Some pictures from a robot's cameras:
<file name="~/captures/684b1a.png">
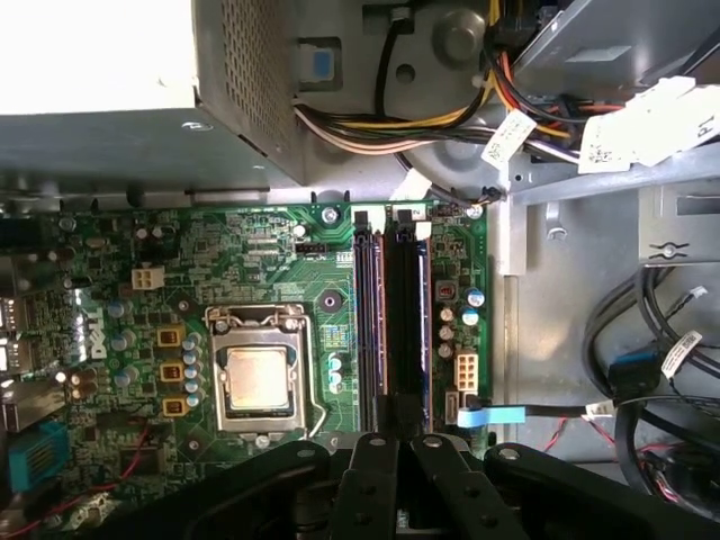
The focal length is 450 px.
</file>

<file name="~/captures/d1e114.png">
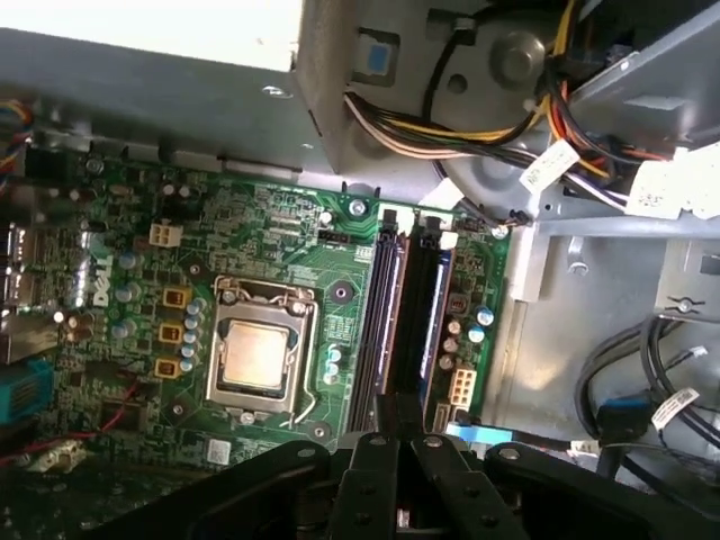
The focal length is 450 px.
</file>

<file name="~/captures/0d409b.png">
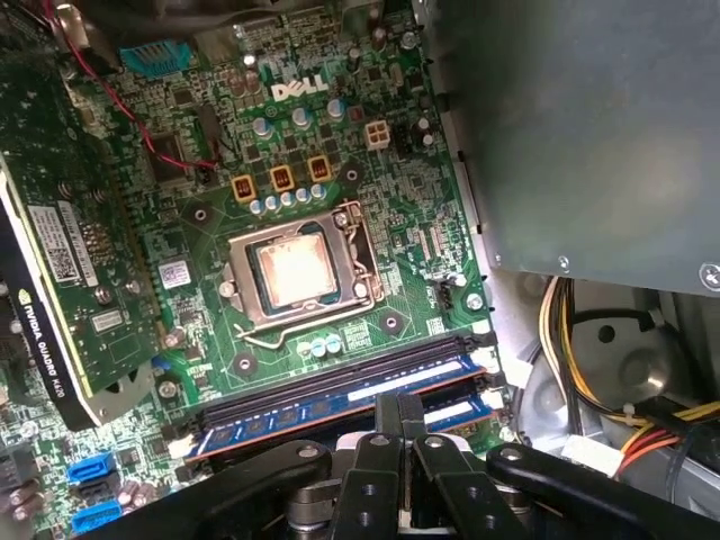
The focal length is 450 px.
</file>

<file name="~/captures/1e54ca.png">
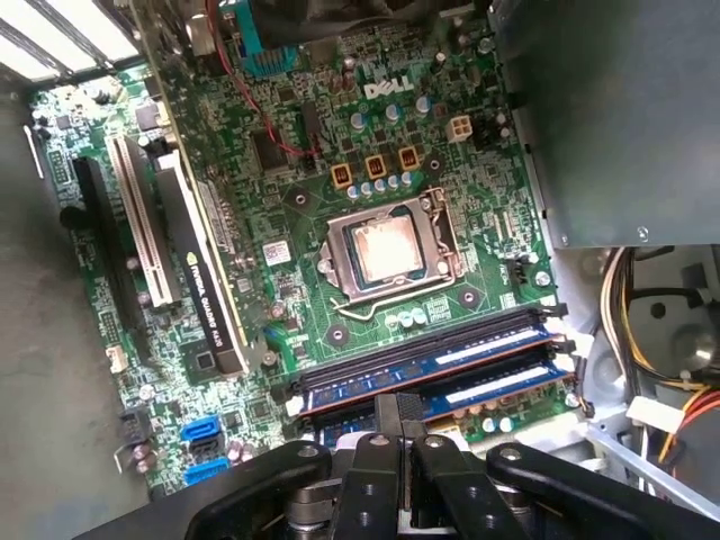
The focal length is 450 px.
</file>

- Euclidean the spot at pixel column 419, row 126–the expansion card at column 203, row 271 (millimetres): 142
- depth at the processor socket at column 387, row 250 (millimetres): 236
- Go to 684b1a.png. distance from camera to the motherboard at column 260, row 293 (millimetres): 226
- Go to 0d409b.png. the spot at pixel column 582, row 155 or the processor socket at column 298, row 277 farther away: processor socket at column 298, row 277
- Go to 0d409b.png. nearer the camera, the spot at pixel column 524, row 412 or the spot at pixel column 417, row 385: spot at pixel column 417, row 385
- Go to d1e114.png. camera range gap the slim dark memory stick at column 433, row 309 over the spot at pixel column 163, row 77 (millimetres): 109
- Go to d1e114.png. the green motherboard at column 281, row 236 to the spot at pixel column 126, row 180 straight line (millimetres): 82
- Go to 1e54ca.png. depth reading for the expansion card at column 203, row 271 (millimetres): 166
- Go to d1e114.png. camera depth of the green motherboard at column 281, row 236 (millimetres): 224
